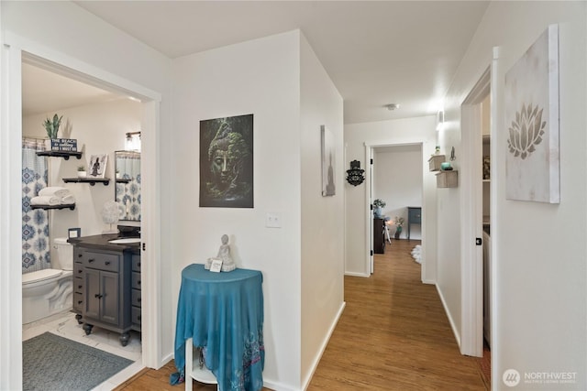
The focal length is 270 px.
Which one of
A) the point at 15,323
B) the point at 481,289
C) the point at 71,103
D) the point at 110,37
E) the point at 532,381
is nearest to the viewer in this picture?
the point at 532,381

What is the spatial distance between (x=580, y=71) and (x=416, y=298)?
10.8 ft

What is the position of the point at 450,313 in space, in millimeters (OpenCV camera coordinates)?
(1670, 1256, 2895)

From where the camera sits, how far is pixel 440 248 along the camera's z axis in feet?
11.6

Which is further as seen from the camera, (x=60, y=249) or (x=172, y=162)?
(x=60, y=249)

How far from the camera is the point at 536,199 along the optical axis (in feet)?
3.43

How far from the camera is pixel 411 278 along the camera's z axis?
4293 mm

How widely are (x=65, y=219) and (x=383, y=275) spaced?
458 centimetres

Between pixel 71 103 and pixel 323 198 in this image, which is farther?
pixel 71 103

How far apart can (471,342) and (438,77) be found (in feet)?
8.01

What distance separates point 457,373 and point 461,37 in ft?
8.23

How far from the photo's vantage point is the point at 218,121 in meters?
2.07

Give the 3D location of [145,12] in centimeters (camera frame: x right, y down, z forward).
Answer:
(-90, -112, 166)

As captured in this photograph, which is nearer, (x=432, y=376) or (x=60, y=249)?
(x=432, y=376)

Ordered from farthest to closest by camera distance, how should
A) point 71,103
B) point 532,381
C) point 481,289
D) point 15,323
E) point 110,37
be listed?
point 71,103 > point 481,289 > point 110,37 > point 15,323 > point 532,381

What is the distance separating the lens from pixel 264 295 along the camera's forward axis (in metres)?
1.94

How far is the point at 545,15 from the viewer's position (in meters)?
1.01

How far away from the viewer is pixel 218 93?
208 centimetres

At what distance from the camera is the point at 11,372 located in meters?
1.32

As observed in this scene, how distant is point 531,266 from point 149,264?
92.6 inches

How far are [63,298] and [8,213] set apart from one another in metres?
2.44

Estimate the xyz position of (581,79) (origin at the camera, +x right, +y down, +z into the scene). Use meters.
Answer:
(0.86, -0.35, 0.81)

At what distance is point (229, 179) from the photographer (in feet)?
6.67
